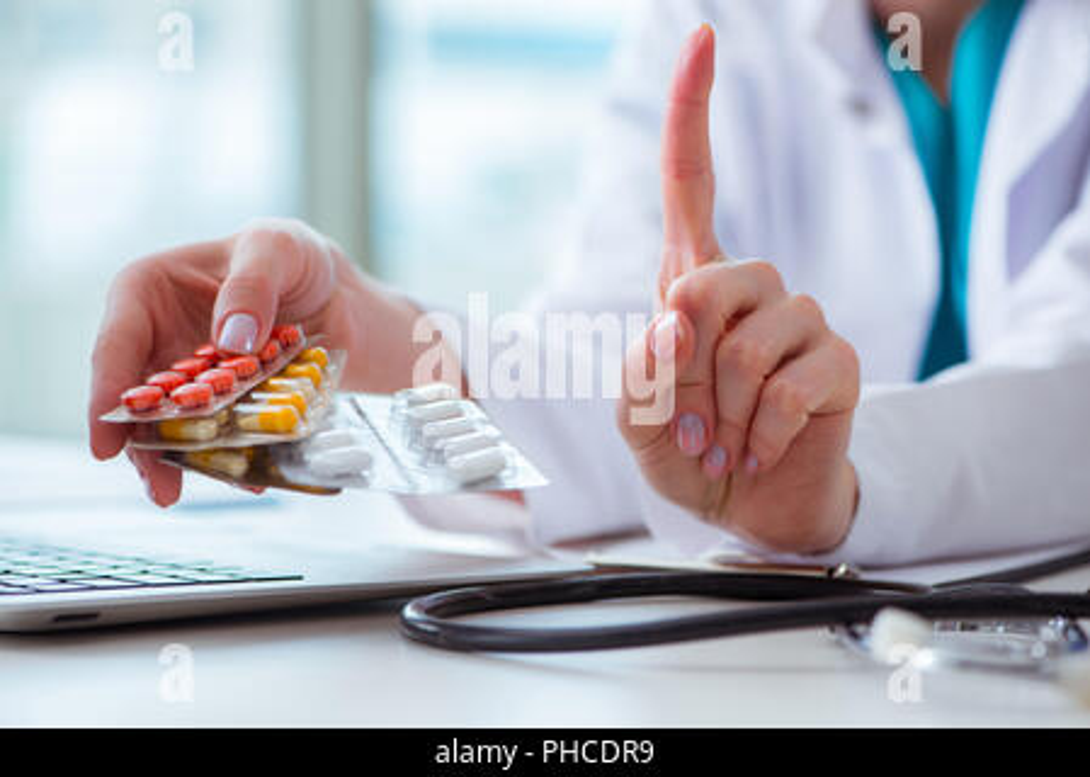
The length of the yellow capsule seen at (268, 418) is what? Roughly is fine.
Around 2 cm.
